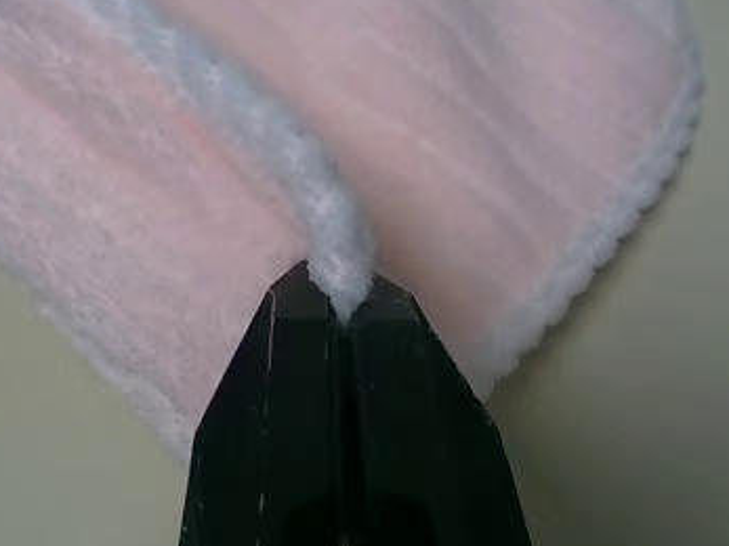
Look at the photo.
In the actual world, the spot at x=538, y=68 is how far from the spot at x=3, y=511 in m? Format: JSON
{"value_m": 0.162}

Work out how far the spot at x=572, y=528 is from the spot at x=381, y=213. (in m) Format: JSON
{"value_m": 0.082}

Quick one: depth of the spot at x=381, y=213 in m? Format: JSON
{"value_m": 0.179}

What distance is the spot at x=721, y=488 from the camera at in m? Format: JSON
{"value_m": 0.198}

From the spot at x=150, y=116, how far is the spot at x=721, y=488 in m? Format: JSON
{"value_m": 0.149}

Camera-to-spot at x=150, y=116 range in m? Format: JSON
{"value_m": 0.158}

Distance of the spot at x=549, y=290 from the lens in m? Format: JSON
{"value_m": 0.182}

